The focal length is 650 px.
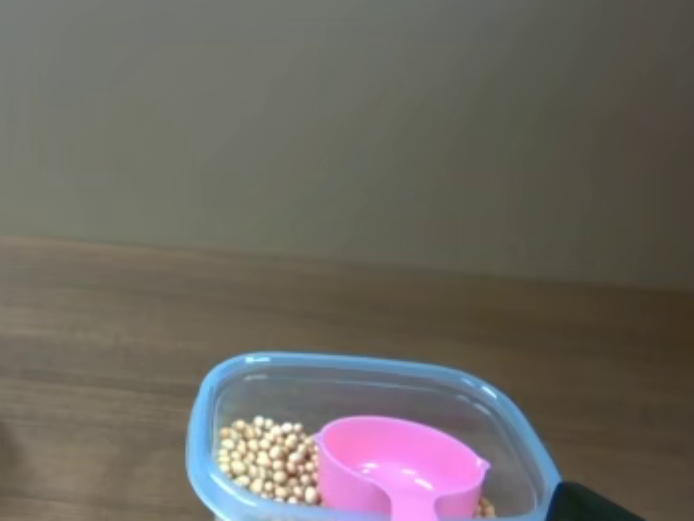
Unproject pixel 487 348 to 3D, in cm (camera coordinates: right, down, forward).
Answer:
(10.9, 7.1, 54.6)

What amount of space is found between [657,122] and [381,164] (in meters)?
0.253

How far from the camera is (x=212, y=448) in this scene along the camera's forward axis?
0.920 ft

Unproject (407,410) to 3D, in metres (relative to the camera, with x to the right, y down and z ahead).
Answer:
(0.031, 0.080, 0.354)

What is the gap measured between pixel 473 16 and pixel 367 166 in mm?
153

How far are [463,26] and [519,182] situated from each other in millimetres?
157

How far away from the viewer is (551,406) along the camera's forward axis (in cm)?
48.3

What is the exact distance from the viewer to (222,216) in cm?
61.6

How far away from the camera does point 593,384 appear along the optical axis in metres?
0.523

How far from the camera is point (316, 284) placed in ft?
1.958

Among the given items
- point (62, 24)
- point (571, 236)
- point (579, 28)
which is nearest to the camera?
point (62, 24)

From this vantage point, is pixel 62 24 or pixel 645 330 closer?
pixel 62 24

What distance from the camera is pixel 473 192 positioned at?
64.8cm

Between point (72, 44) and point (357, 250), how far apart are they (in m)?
0.326

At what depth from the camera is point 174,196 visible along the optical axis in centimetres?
59.9

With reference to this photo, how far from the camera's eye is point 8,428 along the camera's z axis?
0.349 metres

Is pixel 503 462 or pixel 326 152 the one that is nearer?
pixel 503 462

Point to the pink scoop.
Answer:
(393, 470)
